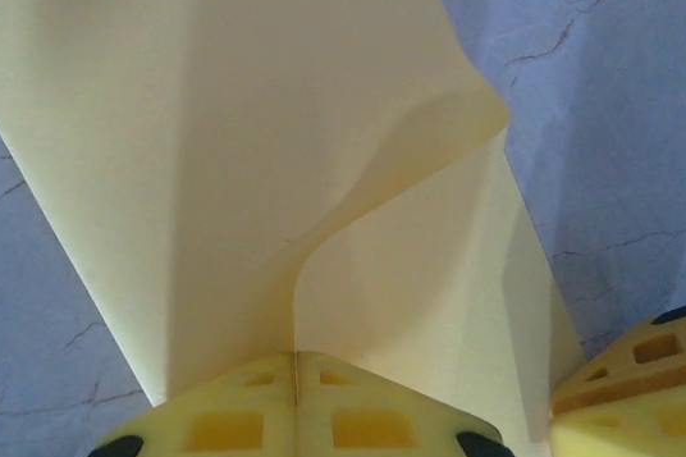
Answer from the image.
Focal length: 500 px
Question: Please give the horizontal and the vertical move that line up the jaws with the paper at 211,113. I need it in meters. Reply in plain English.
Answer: For the TCP to aim directly at the paper at 211,113, the required in-plane correction is 0.015 m left and 0.045 m up.

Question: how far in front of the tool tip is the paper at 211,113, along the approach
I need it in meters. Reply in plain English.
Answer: Along where the gripper points, the separation between its tips and the paper at 211,113 is 0.020 m.

